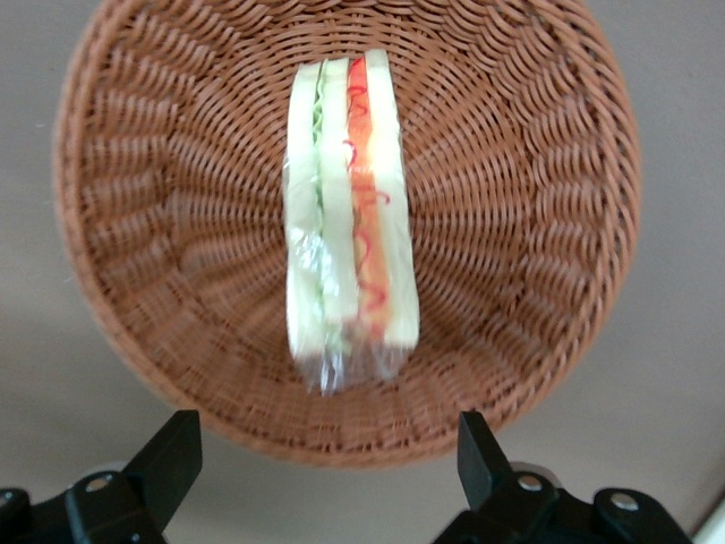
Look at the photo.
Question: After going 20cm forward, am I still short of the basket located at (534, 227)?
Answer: nope

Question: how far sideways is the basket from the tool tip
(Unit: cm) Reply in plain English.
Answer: I'd say 11.0cm right.

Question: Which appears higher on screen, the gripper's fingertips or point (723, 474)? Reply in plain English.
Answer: The gripper's fingertips are higher in the shot.

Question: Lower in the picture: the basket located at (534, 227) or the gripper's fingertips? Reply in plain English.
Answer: The gripper's fingertips are lower in the picture.

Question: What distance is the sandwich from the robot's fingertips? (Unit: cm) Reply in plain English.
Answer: About 7.9cm.

